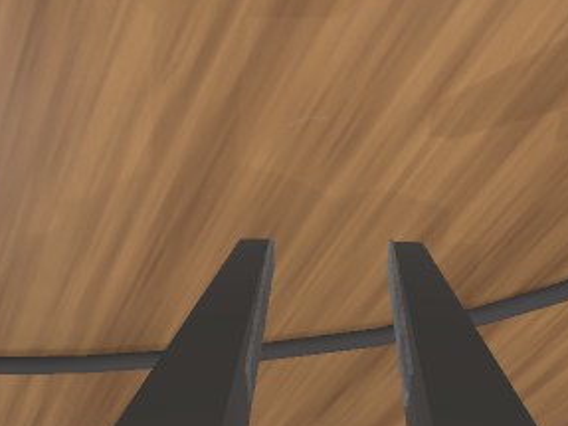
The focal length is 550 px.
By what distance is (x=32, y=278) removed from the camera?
0.553 feet

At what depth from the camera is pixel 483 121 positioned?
0.423 feet

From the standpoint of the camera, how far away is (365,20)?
119 mm

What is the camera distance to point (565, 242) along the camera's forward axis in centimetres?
14.5

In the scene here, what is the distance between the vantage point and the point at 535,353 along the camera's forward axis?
0.551ft
